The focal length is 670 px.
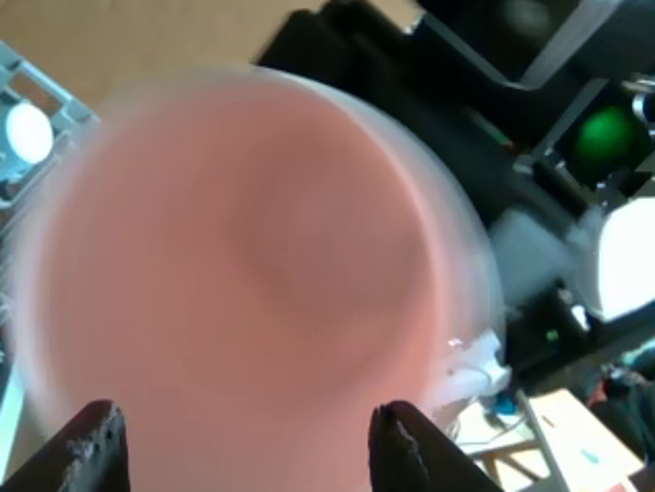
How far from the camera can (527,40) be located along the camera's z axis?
0.161m

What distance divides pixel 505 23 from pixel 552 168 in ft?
0.173

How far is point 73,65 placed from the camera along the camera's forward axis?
87.3 centimetres

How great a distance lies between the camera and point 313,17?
0.657ft

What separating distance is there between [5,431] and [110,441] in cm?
48.3

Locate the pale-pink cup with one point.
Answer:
(248,311)

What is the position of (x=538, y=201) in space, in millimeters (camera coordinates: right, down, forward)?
(56, -12, 189)

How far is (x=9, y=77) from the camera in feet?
2.256

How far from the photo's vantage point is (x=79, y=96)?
0.899 meters

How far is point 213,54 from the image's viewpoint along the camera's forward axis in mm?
888

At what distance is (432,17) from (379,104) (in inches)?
1.27

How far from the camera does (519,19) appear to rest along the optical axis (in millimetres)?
159

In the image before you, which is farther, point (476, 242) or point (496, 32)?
point (476, 242)

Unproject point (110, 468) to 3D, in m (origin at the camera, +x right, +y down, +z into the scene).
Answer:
(-0.027, 0.028, 0.084)

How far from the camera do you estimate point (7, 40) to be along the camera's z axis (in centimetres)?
84.2

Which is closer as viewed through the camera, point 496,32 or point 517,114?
point 496,32

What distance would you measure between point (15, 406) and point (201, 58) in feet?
1.768
